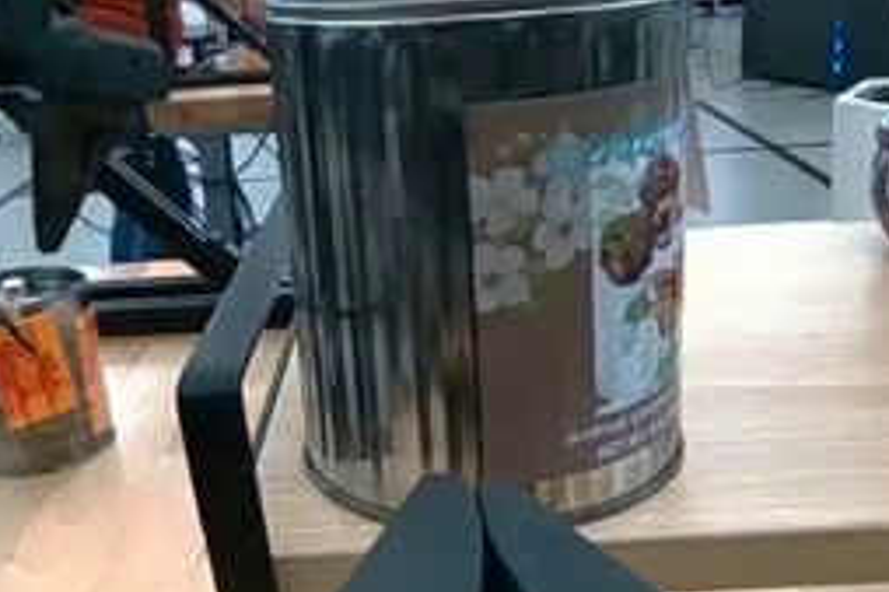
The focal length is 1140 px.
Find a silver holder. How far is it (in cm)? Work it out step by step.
Pixel: (484, 239)
Endpoints: (290, 254), (685, 235)
Size in pixels = √((685 − 290)² + (254 − 235)²) = 395 px
Real size ≈ 6.7 cm
Depth = focal length × real size ÷ size in pixels = 1140 × 6.7 ÷ 395 = 19.3 cm
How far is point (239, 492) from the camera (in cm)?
18.7
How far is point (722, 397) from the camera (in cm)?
24.3
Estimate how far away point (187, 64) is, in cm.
214.4
